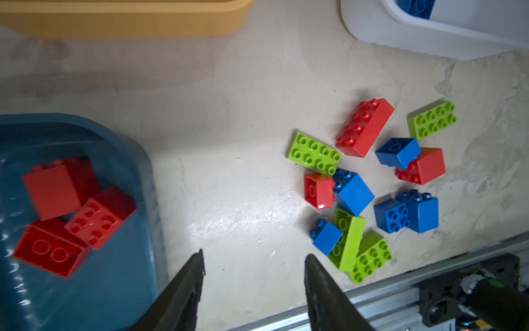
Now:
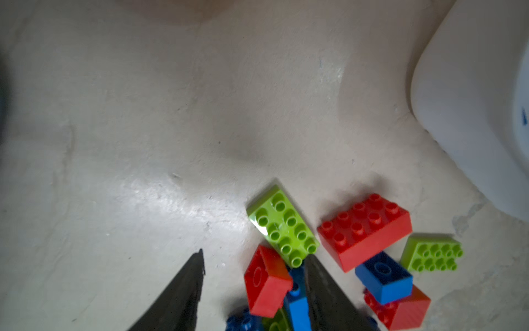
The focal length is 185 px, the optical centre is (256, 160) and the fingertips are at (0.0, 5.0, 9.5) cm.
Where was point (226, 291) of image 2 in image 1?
[299, 214]
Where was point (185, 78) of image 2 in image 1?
[218, 103]
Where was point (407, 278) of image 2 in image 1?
[412, 141]
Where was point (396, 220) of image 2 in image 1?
[378, 107]
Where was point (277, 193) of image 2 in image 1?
[297, 135]
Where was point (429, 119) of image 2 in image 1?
[366, 36]
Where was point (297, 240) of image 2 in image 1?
[325, 157]
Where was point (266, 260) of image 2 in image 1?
[311, 177]
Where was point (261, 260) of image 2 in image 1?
[309, 179]
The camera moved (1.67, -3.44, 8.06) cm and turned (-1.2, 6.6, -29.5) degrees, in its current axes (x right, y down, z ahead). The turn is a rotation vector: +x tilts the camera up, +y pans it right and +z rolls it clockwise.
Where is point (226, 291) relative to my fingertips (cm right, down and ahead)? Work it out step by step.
Match in image 1: (299, 214)
Lens distortion: small
Corrected for the turn = (299, 214) rotated by (1.2, -6.6, 29.5) degrees = (247, 218)
Parallax in y = 218 - 291 = -73 px
Pixels from centre = 218 - 160 = 58 px
Depth = (focal length * move down - pixels from centre * move ahead) / parallax = (185 * (-3.44) - 58 * 8.06) / (-73) = (-636.4 - 467.48) / (-73) = -1103.88 / (-73) = 15.1 cm
Right of the camera ≈ -2.5 cm
Down from the camera ≈ 10.0 cm
Offset = (right, down, depth) - fingertips = (-2.5, 10.0, 15.1) - (0.0, 5.0, 9.5) = (-2.5, 5.0, 5.6) cm
Between the fingers? no
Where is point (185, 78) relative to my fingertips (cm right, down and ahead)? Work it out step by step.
Match in image 1: (218, 103)
Lens distortion: small
Corrected for the turn = (218, 103) rotated by (1.2, -6.6, 29.5) degrees = (231, 81)
Parallax in x = 231 - 185 = 46 px
Pixels from centre = 231 - 256 = -25 px
Depth = (focal length * move right - pixels from centre * move ahead) / parallax = (185 * 1.67 - (-25) * 8.06) / 46 = (308.95 - (-201.5)) / 46 = 510.45 / 46 = 11.1 cm
Right of the camera ≈ -4.2 cm
Down from the camera ≈ -4.6 cm
Offset = (right, down, depth) - fingertips = (-4.2, -4.6, 11.1) - (0.0, 5.0, 9.5) = (-4.2, -9.6, 1.6) cm
Between the fingers? no
